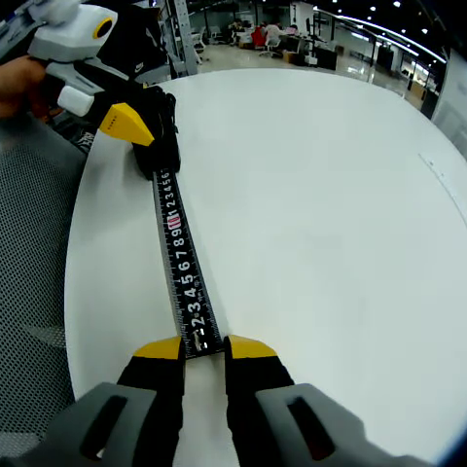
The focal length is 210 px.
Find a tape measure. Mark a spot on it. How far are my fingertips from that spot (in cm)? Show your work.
Where the fingertips would meet: at (212, 335), depth: about 12.5 cm
Tape measure: at (196, 320), depth: about 12.0 cm
Ahead = object depth - fingertip depth = 12.0 - 12.5 = -0.5 cm
Right of the fingertips: about -1.1 cm
Down from the fingertips: about -1.3 cm
Straight-line distance = sqrt(ahead^2 + right^2 + down^2) = sqrt((-0.5)^2 + (-1.1)^2 + (-1.3)^2) = 1.8 cm
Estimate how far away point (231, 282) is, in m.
0.15
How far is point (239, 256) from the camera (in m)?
0.16
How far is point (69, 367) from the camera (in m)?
0.12
